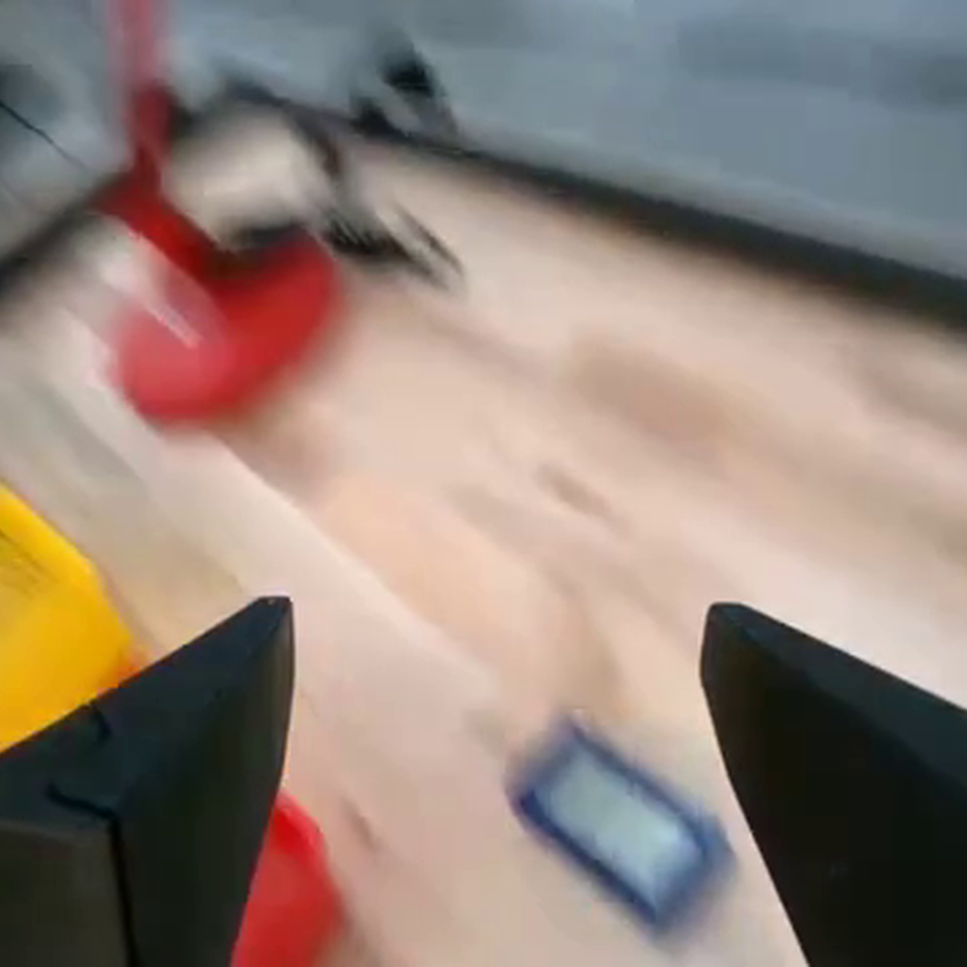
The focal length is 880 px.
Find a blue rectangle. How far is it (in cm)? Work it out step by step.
Pixel: (616, 823)
Edge pixels: (537, 748), (705, 895)
Span in the image = √((705 - 537)² + (895 - 748)²) = 223 px
Actual span ≈ 6.9 cm
Distance = focal length × actual span / span in the image = 880 × 6.9 / 223 = 27.2 cm
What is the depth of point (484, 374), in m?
0.43
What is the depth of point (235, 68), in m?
0.74
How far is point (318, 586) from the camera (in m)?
0.39
